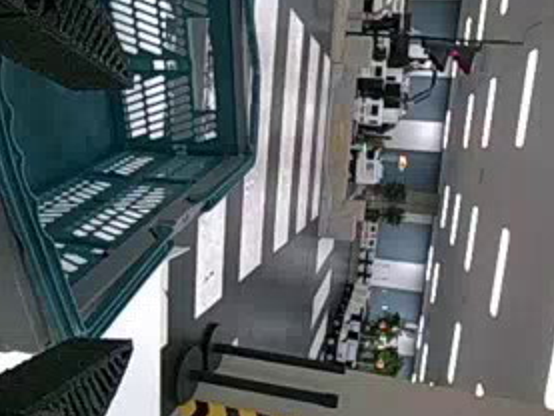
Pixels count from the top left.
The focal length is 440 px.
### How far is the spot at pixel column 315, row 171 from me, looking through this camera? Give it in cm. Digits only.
583.6

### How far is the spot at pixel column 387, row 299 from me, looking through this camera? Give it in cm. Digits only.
1343.0

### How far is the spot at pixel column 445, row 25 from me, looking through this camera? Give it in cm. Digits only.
1225.2

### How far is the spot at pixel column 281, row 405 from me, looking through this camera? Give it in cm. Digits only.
255.0

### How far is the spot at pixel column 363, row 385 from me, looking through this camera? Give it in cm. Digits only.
285.2

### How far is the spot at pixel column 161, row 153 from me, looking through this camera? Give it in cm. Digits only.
46.9

